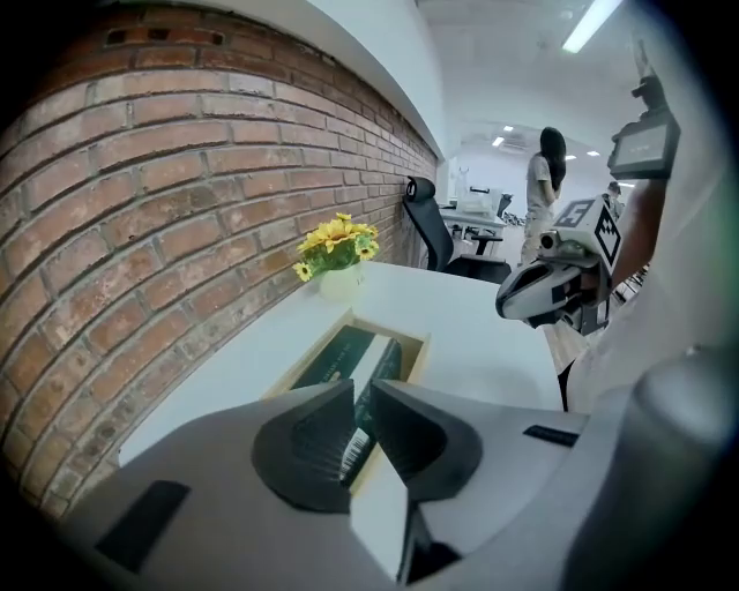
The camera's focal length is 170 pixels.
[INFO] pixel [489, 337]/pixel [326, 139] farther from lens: Pixel [326, 139]
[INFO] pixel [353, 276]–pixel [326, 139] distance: 43.2 cm
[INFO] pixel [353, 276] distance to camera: 38.5 cm
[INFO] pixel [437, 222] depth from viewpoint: 114.4 cm
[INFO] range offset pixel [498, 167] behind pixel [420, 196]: 184.6 cm
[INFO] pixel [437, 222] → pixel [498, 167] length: 386.2 cm
